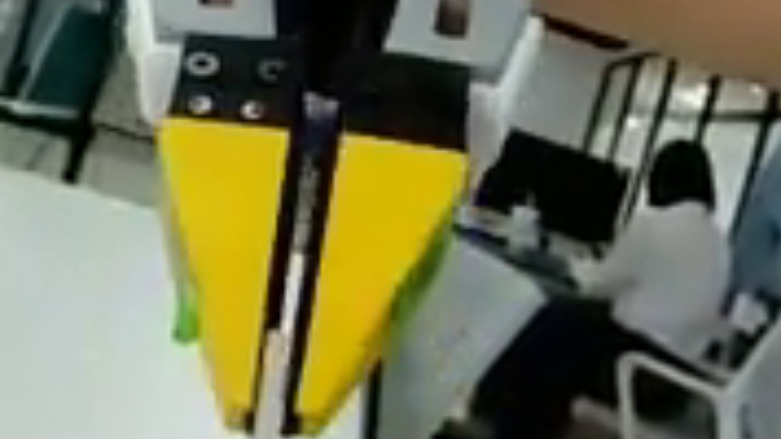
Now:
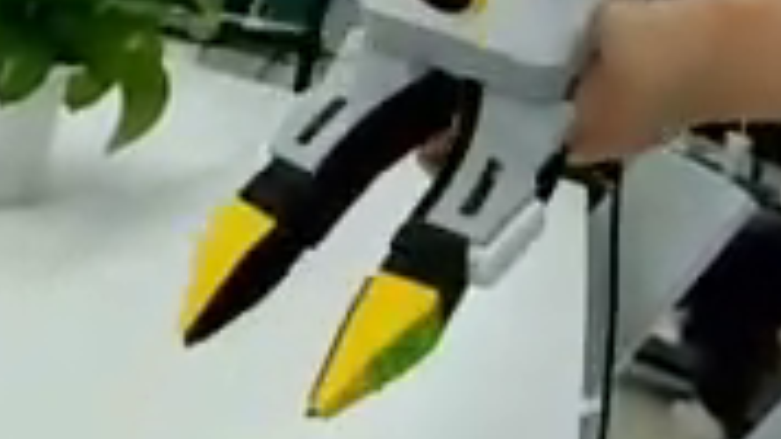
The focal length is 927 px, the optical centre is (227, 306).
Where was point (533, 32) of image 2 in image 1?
hidden
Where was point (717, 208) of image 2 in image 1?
[508, 298]
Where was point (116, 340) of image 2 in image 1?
out of view
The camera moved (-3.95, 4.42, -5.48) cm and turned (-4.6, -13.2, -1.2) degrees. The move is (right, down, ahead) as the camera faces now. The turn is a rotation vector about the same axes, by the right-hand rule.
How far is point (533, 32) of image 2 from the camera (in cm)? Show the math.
Match in image 1: hidden, so can't triangulate
Estimated depth ≈ 26.7 cm
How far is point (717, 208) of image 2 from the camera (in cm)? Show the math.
Match in image 1: (508, 298)
Lens distortion: too large to triangulate
Estimated depth ≈ 111.6 cm
